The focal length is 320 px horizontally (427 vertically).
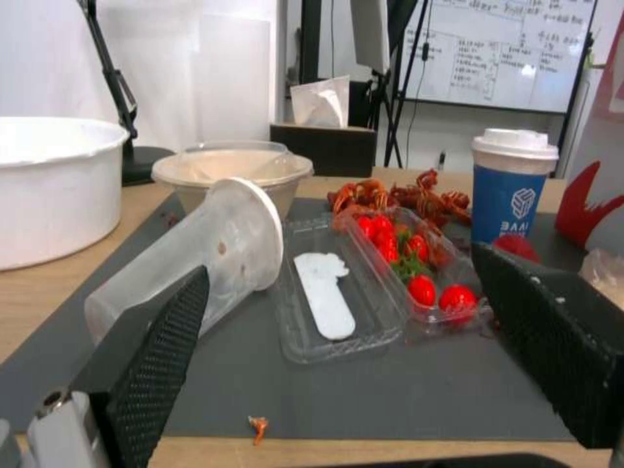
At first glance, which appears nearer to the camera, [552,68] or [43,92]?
[43,92]

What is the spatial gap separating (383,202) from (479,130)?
2.817 meters

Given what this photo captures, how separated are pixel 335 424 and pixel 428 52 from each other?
2.601 m

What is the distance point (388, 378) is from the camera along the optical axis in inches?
9.47

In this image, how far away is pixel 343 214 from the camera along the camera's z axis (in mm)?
432

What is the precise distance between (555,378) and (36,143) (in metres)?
0.595

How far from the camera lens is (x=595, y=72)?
2514 millimetres

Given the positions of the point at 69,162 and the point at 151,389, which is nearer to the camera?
the point at 151,389

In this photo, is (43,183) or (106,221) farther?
(106,221)

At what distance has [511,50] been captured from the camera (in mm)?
2445

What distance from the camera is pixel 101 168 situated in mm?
357

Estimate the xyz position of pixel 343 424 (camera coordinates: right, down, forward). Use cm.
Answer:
(2.1, 9.2, 20.6)

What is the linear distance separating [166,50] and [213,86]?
5.04 inches

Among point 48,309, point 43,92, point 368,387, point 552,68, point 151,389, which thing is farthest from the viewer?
point 552,68

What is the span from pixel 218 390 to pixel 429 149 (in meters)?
2.935

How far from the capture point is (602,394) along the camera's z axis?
67 mm

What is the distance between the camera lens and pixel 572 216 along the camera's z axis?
0.486 m

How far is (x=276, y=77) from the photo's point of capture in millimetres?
708

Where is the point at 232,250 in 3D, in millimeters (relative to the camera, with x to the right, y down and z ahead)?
(-63, 8, 253)

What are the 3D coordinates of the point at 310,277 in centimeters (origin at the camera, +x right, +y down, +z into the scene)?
(-0.1, 3.3, 34.0)

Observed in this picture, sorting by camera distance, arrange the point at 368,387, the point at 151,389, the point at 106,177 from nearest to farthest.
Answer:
the point at 151,389 → the point at 368,387 → the point at 106,177

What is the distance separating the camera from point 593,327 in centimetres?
7.0

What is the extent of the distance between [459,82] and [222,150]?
250.7 cm
